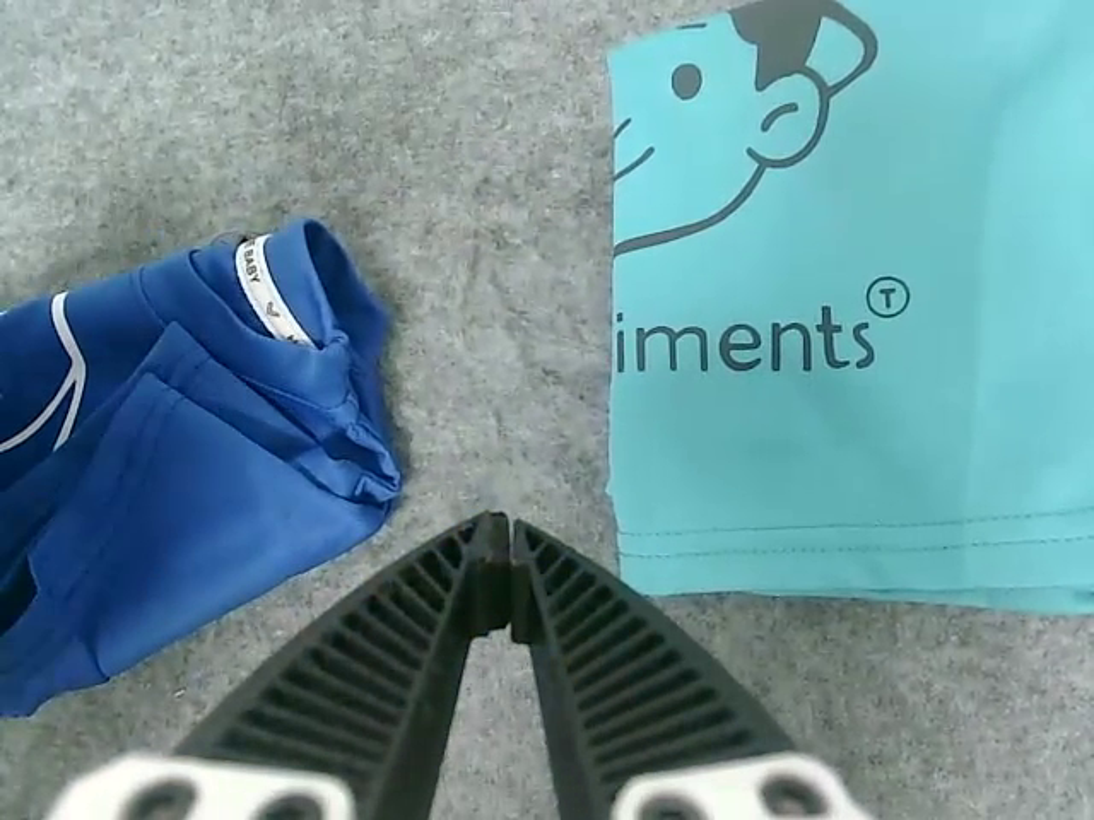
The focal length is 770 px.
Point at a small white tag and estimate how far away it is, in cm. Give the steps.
Pixel: (252, 269)
Opposite edges: (246, 241), (288, 340)
Size in pixels = √((288 − 246)² + (340 − 241)²) = 108 px
Physical size ≈ 3.6 cm
Depth = focal length × physical size ÷ size in pixels = 770 × 3.6 ÷ 108 = 25.7 cm
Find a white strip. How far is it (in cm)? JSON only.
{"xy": [74, 383], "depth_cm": 26.7}
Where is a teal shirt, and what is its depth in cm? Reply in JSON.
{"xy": [852, 277], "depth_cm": 21.5}
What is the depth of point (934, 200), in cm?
21.2
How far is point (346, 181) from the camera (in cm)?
29.1
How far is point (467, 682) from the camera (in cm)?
25.8
